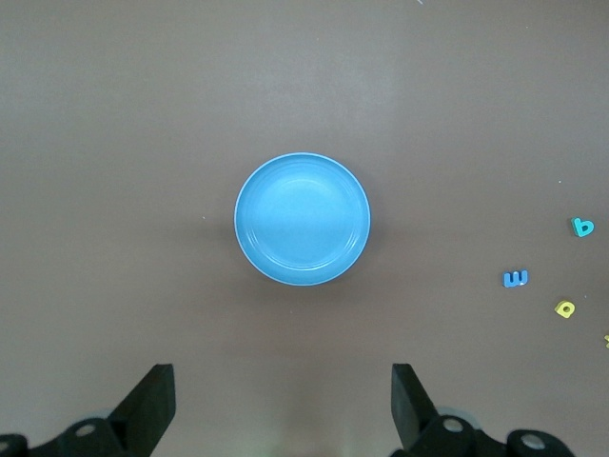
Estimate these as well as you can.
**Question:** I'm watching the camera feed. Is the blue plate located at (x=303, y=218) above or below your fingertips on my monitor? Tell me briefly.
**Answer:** In the image, the blue plate located at (x=303, y=218) is above the fingertips.

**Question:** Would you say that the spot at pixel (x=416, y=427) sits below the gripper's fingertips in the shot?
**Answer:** Yes.

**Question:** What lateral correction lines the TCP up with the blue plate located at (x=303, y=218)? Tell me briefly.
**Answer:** 0.3 cm to the right.

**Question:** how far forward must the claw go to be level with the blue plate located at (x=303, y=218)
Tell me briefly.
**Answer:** 39.8 cm forward.

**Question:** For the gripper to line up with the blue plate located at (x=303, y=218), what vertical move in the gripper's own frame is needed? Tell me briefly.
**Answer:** Looks like 4.9 cm up.

